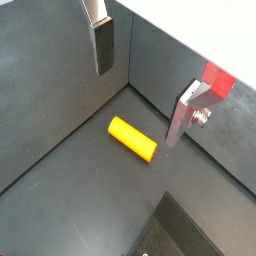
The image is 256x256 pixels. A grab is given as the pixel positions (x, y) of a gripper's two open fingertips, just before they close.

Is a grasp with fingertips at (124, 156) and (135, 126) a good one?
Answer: Yes

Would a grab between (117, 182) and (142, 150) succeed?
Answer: No

